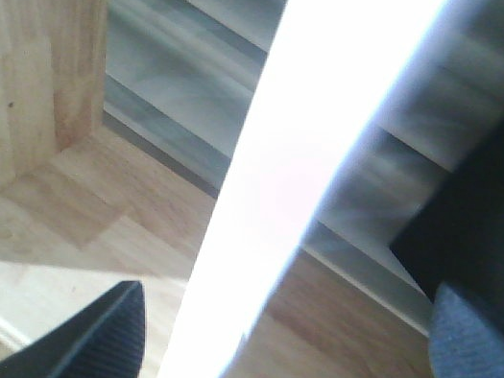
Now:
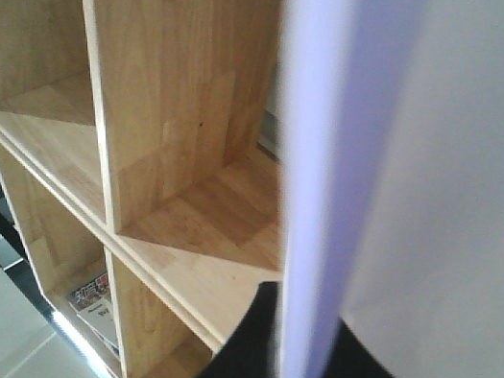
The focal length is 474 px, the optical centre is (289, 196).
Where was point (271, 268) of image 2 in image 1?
[122, 271]
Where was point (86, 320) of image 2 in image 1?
out of view
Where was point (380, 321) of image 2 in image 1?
hidden
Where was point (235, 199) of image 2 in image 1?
[75, 190]
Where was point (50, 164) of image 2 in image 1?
out of view
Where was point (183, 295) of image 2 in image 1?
[8, 319]
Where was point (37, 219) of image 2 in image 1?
out of view
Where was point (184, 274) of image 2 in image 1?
[8, 292]
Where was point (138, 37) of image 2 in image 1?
out of view
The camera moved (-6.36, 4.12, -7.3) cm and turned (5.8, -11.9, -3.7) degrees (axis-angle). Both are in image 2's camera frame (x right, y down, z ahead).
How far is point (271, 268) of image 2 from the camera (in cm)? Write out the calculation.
In image 1: (122, 271)
Lens distortion: small
Without the rotation = (122, 271) rotated by (-5.8, 11.9, 3.7) degrees = (219, 309)
Parallax in x = 219 − 271 = -52 px
Pixels from centre = 219 − 289 = -70 px
Depth = (focal length × move right − pixels from centre × move ahead) / parallax = (474 × (-6.36) − (-70) × (-7.3)) / (-52) = (-3014.64 − 511) / (-52) = -3525.64 / (-52) = 67.8 cm
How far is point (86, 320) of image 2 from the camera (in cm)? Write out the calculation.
In image 1: out of view, so can't triangulate
Depth by eye ≈ 114.4 cm
